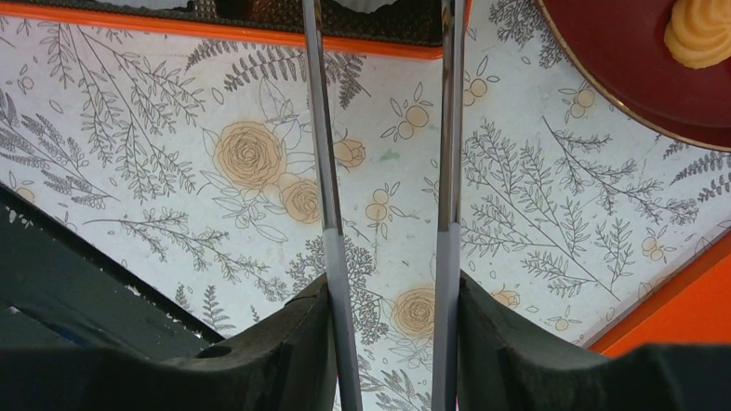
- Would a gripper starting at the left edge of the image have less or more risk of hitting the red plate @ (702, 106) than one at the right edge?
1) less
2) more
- 1)
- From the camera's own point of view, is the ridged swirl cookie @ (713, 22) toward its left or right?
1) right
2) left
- 1)
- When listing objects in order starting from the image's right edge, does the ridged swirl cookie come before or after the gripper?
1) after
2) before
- 2)
